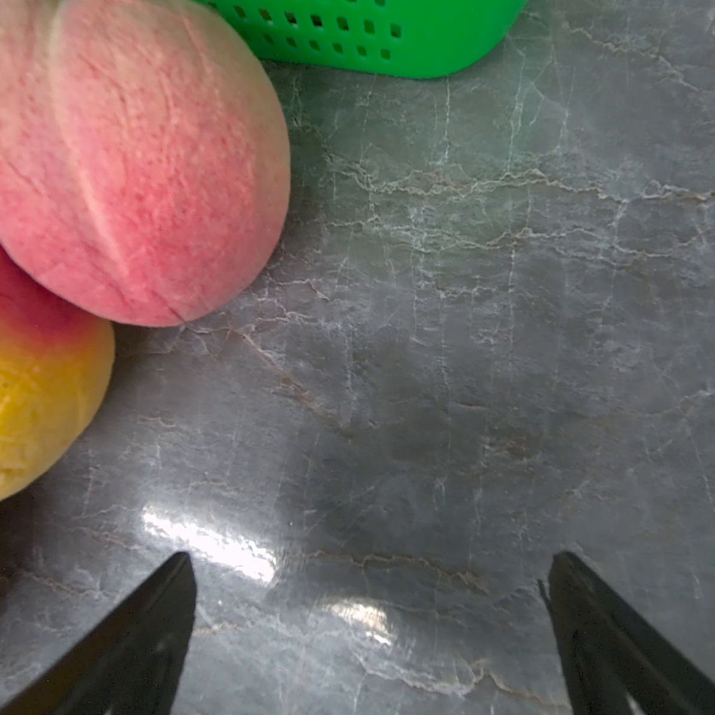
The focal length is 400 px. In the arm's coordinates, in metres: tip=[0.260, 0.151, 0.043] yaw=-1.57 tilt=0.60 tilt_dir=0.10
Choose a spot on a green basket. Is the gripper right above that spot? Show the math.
Green basket: at (404, 38)
Spot straight below the gripper: (375, 531)
Offset right in the image ~ 0.008 m
Offset up in the image ~ 0.135 m
Image right, in the arm's axes = (cos(yaw), sin(yaw)) = (cos(-1.57), sin(-1.57)) = (0.001, -1.000)
Image up, in the arm's axes = (-sin(yaw), cos(yaw)) = (1.000, 0.001)
Move = offset right * image right + offset up * image up = 0.008 * (0.001, -1.000) + 0.135 * (1.000, 0.001) = (0.135, -0.008) m
Target = tip + move = (0.260, 0.151) + (0.135, -0.008) = (0.395, 0.143) m
Length of the move = sqrt(0.135**2 + (-0.008)**2) = 0.135 m
Lined up (within 0.02 m)? 0.135 >= 0.02, so no
